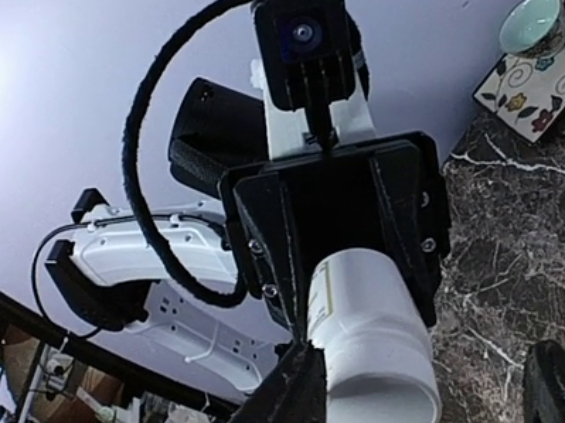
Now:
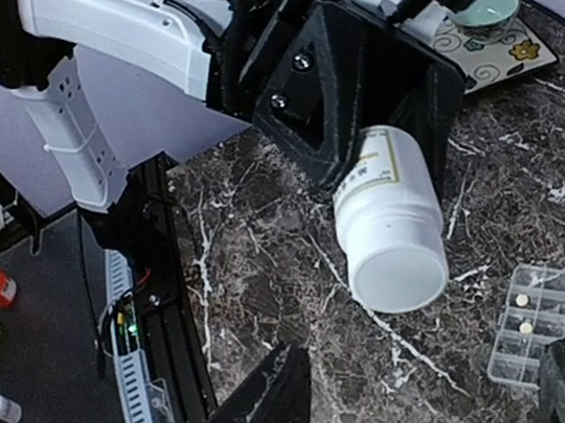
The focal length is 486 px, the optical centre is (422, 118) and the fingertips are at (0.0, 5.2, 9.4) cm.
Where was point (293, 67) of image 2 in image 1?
[252, 258]
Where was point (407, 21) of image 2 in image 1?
[338, 135]
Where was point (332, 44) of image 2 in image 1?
[253, 217]
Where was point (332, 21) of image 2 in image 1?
[246, 196]
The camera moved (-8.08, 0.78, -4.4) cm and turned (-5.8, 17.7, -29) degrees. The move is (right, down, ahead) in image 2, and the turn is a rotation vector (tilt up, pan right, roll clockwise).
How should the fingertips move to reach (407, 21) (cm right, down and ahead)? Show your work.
In image 1: (338, 135)
Lens distortion: small
Corrected for the turn = (338, 135) rotated by (5.8, -17.7, 29) degrees = (190, -2)
Disparity in x = 190 - 407 = -217 px
Pixels from centre = 190 - 422 = -232 px
Depth = (focal length · move right - pixels from centre · move ahead) / disparity = (486 · (-8.08) - (-232) · (-4.4)) / (-217) = (-3926.88 - 1020.8) / (-217) = -4947.68 / (-217) = 22.8 cm
Right of the camera = (x - centre x) · depth / focal length = (407 - 422) · 22.8 / 486 = -0.7 cm
Down from the camera = (y - centre y) · depth / focal length = (21 - 118) · 22.8 / 486 = -4.6 cm
Offset = (right, down, depth) - fingertips = (-0.7, -4.6, 22.8) - (0.0, 5.2, 9.4) = (-0.7, -9.8, 13.4) cm
Would the fingertips close on that exact spot? no
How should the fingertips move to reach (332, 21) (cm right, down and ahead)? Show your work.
In image 1: (246, 196)
Lens distortion: small
Corrected for the turn = (246, 196) rotated by (5.8, -17.7, 29) degrees = (48, 3)
Disparity in x = 48 - 332 = -284 px
Pixels from centre = 48 - 422 = -374 px
Depth = (focal length · move right - pixels from centre · move ahead) / disparity = (486 · (-8.08) - (-374) · (-4.4)) / (-284) = (-3926.88 - 1645.6) / (-284) = -5572.48 / (-284) = 19.6 cm
Right of the camera = (x - centre x) · depth / focal length = (332 - 422) · 19.6 / 486 = -3.6 cm
Down from the camera = (y - centre y) · depth / focal length = (21 - 118) · 19.6 / 486 = -3.9 cm
Offset = (right, down, depth) - fingertips = (-3.6, -3.9, 19.6) - (0.0, 5.2, 9.4) = (-3.6, -9.1, 10.2) cm
Would the fingertips close on that exact spot? no
